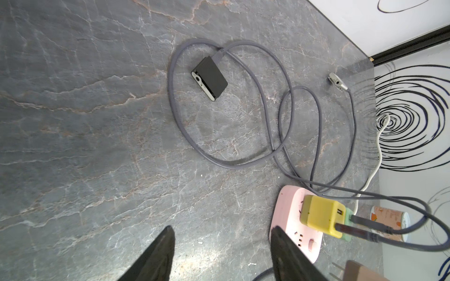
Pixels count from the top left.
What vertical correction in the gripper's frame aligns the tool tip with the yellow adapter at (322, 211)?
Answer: 82 millimeters down.
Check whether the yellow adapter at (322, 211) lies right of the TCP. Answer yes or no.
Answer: yes
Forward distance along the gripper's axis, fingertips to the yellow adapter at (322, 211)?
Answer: Approximately 84 millimeters.
